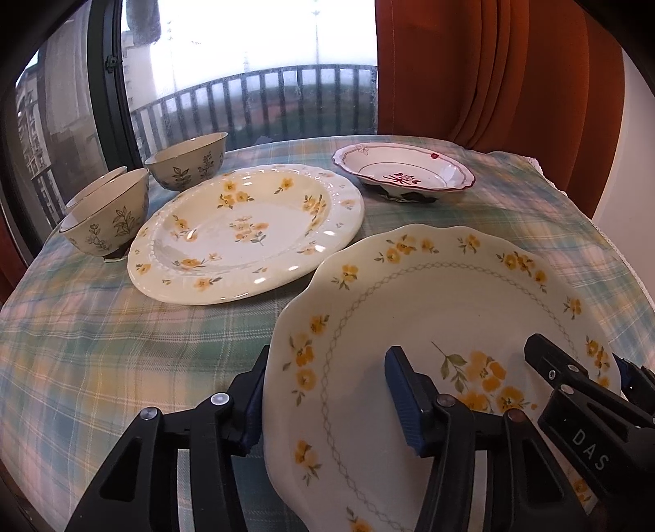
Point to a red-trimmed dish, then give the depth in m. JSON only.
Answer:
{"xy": [403, 175], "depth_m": 0.297}

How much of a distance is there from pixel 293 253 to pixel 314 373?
0.071m

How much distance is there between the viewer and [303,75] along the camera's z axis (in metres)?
1.366

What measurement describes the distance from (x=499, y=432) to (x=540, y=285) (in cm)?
13.0

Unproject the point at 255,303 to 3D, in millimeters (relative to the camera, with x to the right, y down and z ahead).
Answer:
(-50, 12, 162)

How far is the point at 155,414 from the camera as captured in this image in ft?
0.202

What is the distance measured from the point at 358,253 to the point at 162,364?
0.141 meters

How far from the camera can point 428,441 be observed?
63 mm

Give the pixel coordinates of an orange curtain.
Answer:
(470, 69)

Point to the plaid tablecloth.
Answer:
(102, 348)

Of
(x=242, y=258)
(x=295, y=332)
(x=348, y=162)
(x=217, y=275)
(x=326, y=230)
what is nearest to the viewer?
(x=295, y=332)

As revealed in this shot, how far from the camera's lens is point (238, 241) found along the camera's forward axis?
20.3cm

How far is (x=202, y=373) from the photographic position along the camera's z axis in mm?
127

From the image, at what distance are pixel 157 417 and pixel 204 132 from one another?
7.213ft

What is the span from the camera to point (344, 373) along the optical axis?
116 mm

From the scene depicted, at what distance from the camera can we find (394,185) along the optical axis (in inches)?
8.97

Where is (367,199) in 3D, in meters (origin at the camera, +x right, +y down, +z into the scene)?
(0.040, -0.095, 0.262)

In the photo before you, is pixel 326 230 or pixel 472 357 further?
pixel 326 230

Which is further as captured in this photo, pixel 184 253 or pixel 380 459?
pixel 184 253

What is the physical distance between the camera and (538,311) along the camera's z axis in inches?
5.15
